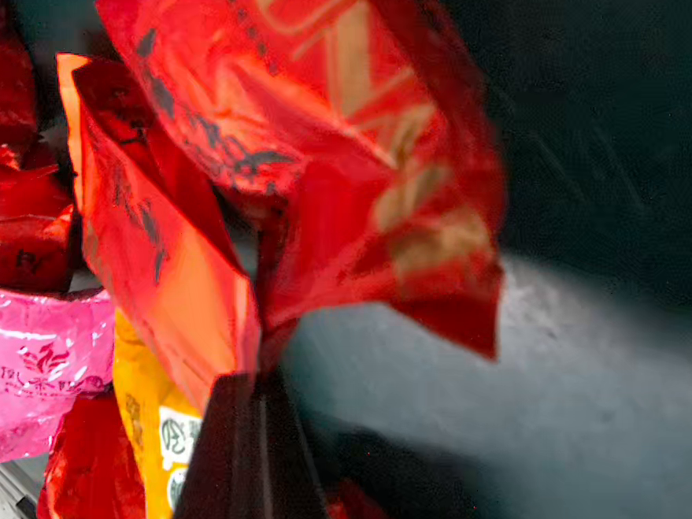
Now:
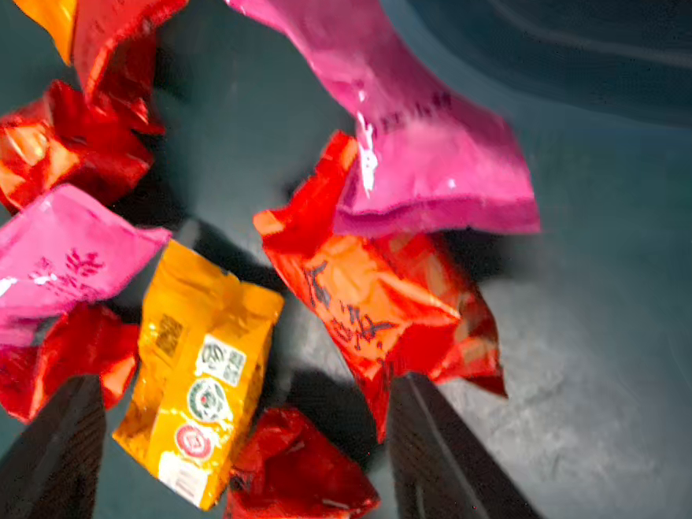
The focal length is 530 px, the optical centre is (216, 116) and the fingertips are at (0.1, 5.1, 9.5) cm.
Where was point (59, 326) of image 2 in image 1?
[57, 436]
